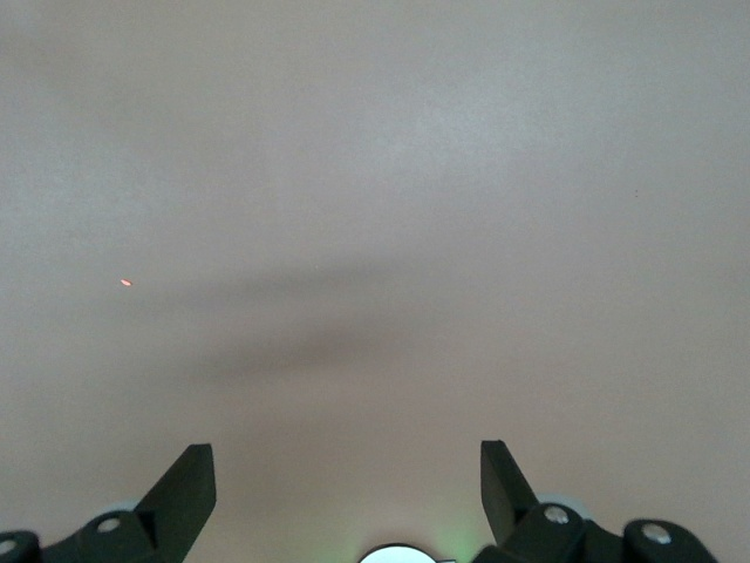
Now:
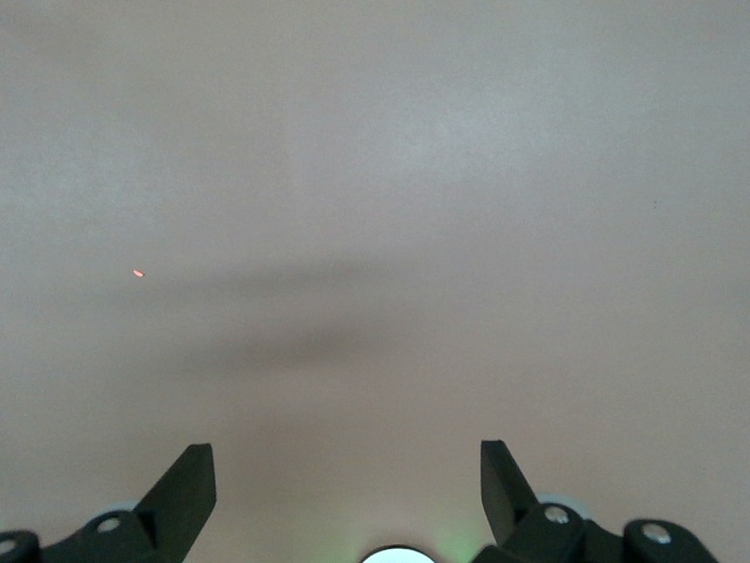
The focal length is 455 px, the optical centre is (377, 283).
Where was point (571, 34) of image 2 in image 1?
[544, 27]
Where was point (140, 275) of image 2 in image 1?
[127, 284]
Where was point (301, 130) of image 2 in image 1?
[281, 134]
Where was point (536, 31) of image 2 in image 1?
[509, 25]
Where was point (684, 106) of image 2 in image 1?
[661, 94]
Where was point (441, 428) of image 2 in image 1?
[433, 425]
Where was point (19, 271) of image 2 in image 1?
[8, 285]
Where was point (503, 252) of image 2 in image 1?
[487, 247]
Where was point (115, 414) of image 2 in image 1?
[109, 423]
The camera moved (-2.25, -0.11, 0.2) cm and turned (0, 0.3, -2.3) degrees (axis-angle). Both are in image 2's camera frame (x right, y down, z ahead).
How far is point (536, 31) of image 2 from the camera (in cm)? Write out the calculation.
In image 1: (509, 25)
Lens distortion: small
With the camera's turn undone = (509, 25) rotated by (0, -0.3, 2.3) degrees = (517, 31)
Disparity in x = 517 − 536 = -19 px
Pixels from centre = 517 − 377 = 140 px
Depth = (focal length × move right − pixels from centre × move ahead) ÷ disparity = (455 × (-2.25) − 140 × 0.2) ÷ (-19) = (-1023.75 − 28) ÷ (-19) = -1051.75 ÷ (-19) = 55.4 cm
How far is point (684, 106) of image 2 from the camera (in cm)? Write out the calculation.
In image 1: (661, 94)
Lens distortion: small
With the camera's turn undone = (661, 94) rotated by (0, -0.3, 2.3) degrees = (665, 106)
Disparity in x = 665 − 684 = -19 px
Pixels from centre = 665 − 377 = 288 px
Depth = (focal length × move right − pixels from centre × move ahead) ÷ disparity = (455 × (-2.25) − 288 × 0.2) ÷ (-19) = (-1023.75 − 57.6) ÷ (-19) = -1081.35 ÷ (-19) = 56.9 cm
